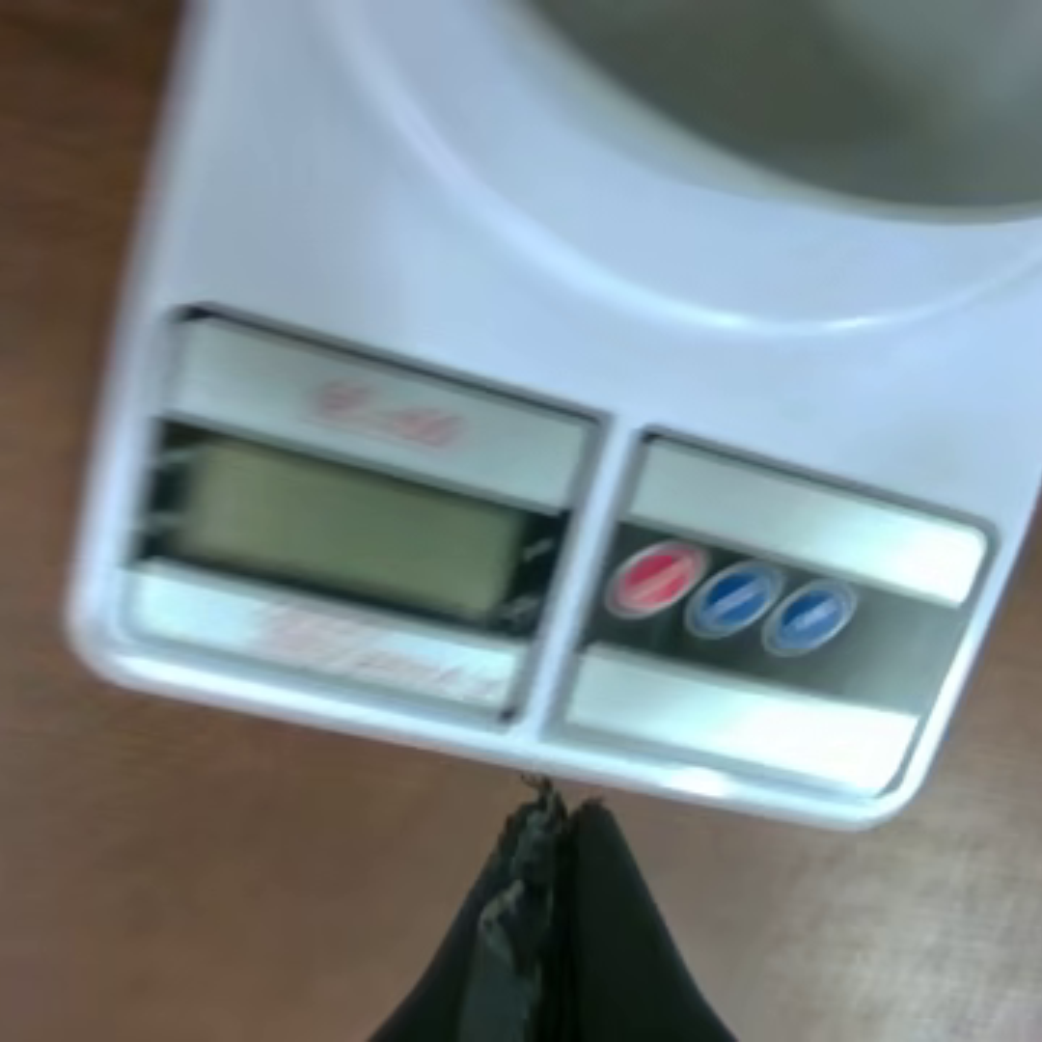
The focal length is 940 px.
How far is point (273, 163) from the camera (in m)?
0.138
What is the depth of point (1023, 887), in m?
0.203
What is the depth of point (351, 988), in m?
0.181
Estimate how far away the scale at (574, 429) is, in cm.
15.6
